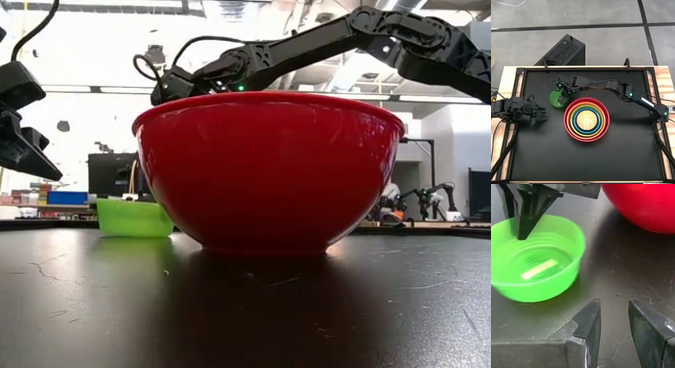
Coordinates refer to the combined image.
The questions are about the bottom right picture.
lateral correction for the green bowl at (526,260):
left
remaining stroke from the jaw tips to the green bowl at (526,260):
0.11 m
